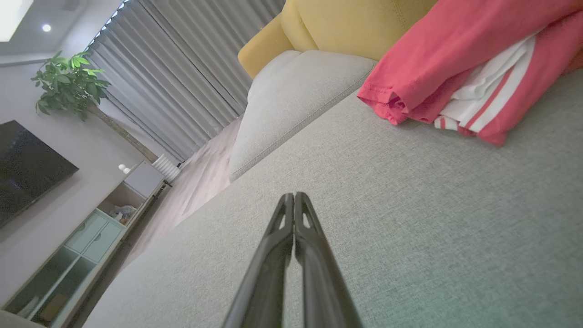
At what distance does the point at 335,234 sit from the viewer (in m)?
0.193

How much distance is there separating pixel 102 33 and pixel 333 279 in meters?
4.363

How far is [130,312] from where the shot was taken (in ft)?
1.101

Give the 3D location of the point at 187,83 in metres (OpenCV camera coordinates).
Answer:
(-1.559, -1.476, 3.322)

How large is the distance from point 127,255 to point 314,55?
90.74 inches

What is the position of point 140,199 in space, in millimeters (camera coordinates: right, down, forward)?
(-1724, 198, 2520)

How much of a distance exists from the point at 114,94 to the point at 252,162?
3.913 meters

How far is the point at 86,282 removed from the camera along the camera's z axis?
5.531 feet

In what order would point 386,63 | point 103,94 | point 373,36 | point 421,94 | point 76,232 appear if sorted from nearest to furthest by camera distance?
1. point 421,94
2. point 386,63
3. point 373,36
4. point 76,232
5. point 103,94

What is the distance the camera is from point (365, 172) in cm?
22.2

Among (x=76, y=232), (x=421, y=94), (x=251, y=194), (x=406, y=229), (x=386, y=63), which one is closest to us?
(x=406, y=229)

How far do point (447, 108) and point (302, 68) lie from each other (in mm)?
857

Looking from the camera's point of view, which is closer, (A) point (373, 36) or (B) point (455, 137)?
(B) point (455, 137)

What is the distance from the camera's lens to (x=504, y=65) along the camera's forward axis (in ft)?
0.538

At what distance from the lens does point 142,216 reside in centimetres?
285.1

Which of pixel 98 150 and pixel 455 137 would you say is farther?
pixel 98 150

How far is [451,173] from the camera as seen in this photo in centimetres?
16.8

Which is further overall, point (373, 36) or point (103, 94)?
point (103, 94)

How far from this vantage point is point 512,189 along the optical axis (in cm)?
13.6

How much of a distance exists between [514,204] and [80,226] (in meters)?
2.574

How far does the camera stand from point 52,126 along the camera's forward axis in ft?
7.783

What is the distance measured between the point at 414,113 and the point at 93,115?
400.5 cm

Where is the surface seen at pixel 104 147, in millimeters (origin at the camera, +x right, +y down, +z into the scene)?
(-2404, -444, 2823)
